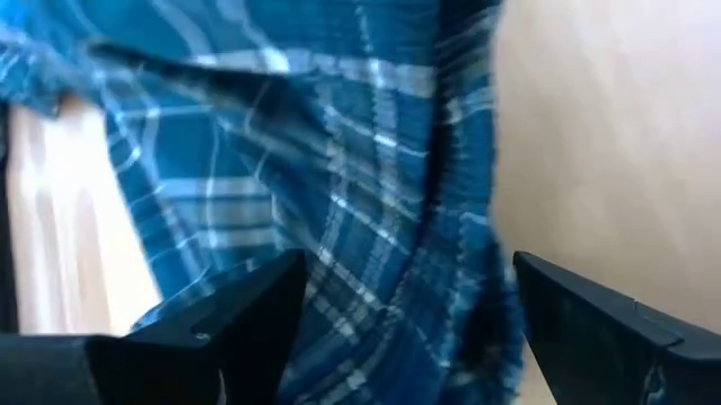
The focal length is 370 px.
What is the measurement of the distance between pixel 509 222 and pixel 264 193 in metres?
0.079

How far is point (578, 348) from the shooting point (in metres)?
0.073

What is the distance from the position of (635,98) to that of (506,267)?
57 millimetres

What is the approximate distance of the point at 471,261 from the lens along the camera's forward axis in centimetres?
10.2

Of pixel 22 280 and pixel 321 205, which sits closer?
pixel 321 205

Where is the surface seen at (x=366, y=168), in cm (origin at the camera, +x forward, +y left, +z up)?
(10.6, -0.2, 1.0)

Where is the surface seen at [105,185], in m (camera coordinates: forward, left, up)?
(0.282, 0.198, 0.013)

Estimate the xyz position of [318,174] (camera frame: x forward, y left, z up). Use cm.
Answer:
(11.5, 1.3, 0.9)

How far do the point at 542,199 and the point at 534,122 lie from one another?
23mm

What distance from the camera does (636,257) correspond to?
9.6cm

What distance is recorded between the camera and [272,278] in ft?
0.271

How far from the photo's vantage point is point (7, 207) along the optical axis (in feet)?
1.439

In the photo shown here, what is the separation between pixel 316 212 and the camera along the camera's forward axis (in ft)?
0.380

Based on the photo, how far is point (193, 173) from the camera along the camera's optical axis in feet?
0.406

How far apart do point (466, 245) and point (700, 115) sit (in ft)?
0.213

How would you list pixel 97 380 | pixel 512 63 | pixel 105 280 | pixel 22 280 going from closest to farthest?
1. pixel 97 380
2. pixel 512 63
3. pixel 105 280
4. pixel 22 280

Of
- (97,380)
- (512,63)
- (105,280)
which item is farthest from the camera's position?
(105,280)

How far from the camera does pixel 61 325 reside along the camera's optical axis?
1.098ft

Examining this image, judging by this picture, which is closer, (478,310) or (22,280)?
(478,310)

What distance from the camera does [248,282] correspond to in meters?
0.081

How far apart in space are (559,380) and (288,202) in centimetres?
8.7

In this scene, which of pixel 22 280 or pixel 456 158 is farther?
pixel 22 280
